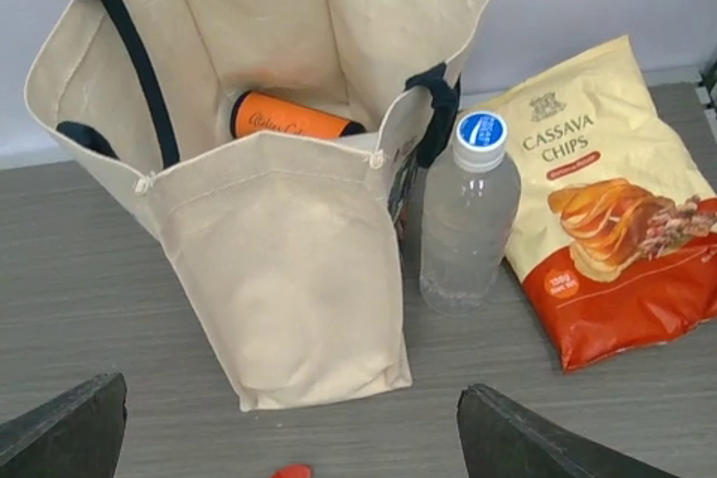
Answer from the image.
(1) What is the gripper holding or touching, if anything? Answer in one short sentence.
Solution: The gripper isn't holding or touching anything.
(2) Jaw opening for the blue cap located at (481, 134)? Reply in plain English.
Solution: Roughly 27 mm.
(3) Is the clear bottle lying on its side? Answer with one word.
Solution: No
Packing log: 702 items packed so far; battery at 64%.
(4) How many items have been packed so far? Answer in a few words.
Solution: 702 items
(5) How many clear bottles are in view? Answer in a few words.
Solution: One bottle
